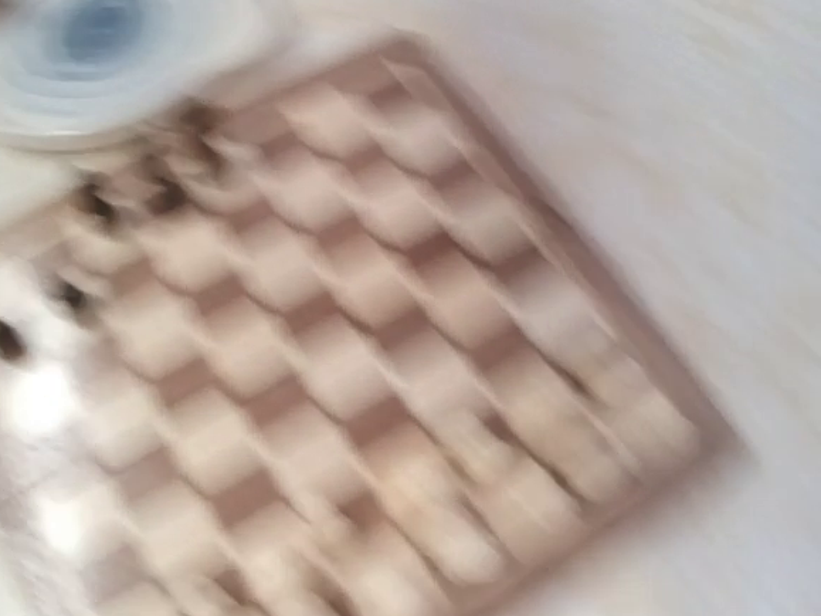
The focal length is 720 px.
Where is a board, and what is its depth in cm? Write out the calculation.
Location: (346, 388)
Endpoints: (14, 568), (559, 214)
Span in the image = √((559 − 14)² + (568 − 214)²) = 650 px
Real span ≈ 28.8 cm
Depth = focal length × real span ÷ span in the image = 720 × 28.8 ÷ 650 = 31.9 cm
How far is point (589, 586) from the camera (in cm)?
29.0
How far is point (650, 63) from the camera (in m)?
0.41
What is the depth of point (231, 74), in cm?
40.0
